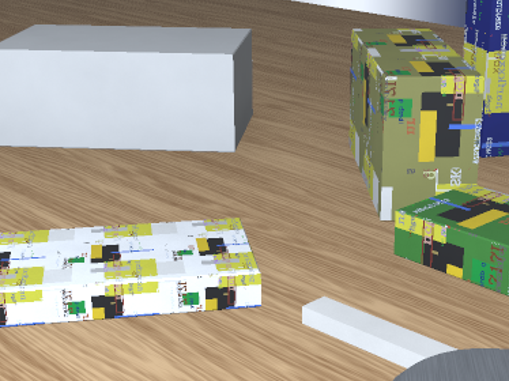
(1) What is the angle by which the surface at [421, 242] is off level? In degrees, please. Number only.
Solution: 90
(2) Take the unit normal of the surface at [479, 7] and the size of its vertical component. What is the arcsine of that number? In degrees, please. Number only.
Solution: 0
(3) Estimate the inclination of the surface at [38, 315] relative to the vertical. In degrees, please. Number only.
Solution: 0
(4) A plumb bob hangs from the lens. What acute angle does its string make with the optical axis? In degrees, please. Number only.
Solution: 71
